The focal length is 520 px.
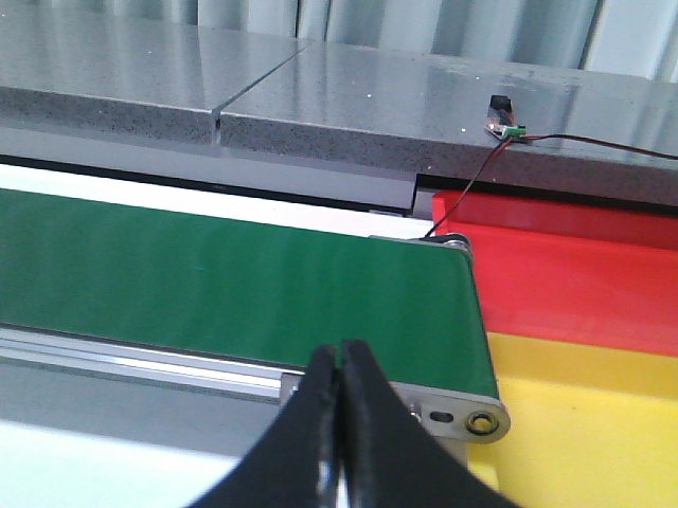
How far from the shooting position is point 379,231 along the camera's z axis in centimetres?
55.6

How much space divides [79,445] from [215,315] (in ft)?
0.34

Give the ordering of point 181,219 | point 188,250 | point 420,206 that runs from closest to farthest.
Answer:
point 188,250, point 181,219, point 420,206

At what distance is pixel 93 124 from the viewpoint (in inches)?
22.73

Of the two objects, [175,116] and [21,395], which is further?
[175,116]

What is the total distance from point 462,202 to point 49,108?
18.23 inches

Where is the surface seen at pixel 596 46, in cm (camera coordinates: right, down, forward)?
(53.6, -40.2, 108.0)

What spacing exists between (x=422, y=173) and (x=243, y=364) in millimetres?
351

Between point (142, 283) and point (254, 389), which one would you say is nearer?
point (254, 389)

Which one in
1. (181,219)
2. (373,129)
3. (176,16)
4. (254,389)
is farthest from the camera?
(176,16)

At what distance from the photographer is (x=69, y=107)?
57.0 cm

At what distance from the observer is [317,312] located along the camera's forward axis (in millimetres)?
305

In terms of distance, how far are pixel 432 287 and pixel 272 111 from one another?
0.32 metres

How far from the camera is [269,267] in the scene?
0.34 m

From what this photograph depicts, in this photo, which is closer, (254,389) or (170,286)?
(254,389)

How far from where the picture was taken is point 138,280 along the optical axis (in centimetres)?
31.6

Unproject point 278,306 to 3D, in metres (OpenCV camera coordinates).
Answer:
(-0.034, 0.038, 0.307)

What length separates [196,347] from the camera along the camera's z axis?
270 mm

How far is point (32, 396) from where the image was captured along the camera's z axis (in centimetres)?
32.0

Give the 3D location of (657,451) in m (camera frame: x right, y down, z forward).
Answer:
(0.198, 0.129, 0.323)

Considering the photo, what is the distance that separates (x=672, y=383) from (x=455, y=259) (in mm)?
169

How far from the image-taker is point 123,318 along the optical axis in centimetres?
28.5

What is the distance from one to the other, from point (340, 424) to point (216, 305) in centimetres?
22.4
